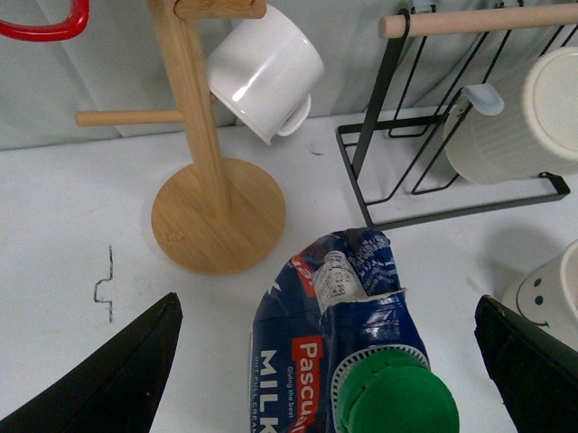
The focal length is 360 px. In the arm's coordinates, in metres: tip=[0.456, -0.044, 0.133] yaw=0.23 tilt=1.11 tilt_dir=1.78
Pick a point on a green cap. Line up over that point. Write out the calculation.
Green cap: pixel (390, 394)
Where the gripper would land: (311, 321)
Error right in the picture ≈ 0.017 m
Error up in the picture ≈ -0.024 m
Picture right, in the arm's axes = (cos(yaw), sin(yaw)) = (cos(0.23), sin(0.23)) = (0.974, 0.228)
Picture up, in the arm's axes = (-sin(yaw), cos(yaw)) = (-0.228, 0.974)
Move = error right × picture right + error up × picture up = 0.017 × (0.974, 0.228) + (-0.024) × (-0.228, 0.974) = (0.022, -0.019) m
Target = tip + move = (0.456, -0.044) + (0.022, -0.019) = (0.478, -0.063) m
Length of the move = √(0.022² + (-0.019)²) = 0.029 m
Lined up to begin with (within 0.02 m)? 0.029 ≥ 0.02, so no
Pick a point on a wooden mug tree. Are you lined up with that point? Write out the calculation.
Wooden mug tree: pixel (218, 218)
Where the gripper would land: (311, 321)
Error right in the picture ≈ -0.064 m
Error up in the picture ≈ 0.148 m
Picture right, in the arm's axes = (cos(yaw), sin(yaw)) = (cos(0.23), sin(0.23)) = (0.974, 0.228)
Picture up, in the arm's axes = (-sin(yaw), cos(yaw)) = (-0.228, 0.974)
Move = error right × picture right + error up × picture up = -0.064 × (0.974, 0.228) + 0.148 × (-0.228, 0.974) = (-0.096, 0.130) m
Target = tip + move = (0.456, -0.044) + (-0.096, 0.130) = (0.360, 0.086) m
Length of the move = √((-0.096)² + 0.130²) = 0.162 m
Lined up (within 0.02 m)? 0.162 ≥ 0.02, so no
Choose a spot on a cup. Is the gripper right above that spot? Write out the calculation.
Cup: pixel (264, 71)
Where the gripper would land: (311, 321)
Error right in the picture ≈ -0.023 m
Error up in the picture ≈ 0.167 m
Picture right, in the arm's axes = (cos(yaw), sin(yaw)) = (cos(0.23), sin(0.23)) = (0.974, 0.228)
Picture up, in the arm's axes = (-sin(yaw), cos(yaw)) = (-0.228, 0.974)
Move = error right × picture right + error up × picture up = -0.023 × (0.974, 0.228) + 0.167 × (-0.228, 0.974) = (-0.060, 0.157) m
Target = tip + move = (0.456, -0.044) + (-0.060, 0.157) = (0.396, 0.113) m
Length of the move = √((-0.060)² + 0.157²) = 0.168 m
Lined up (within 0.02 m)? 0.168 ≥ 0.02, so no
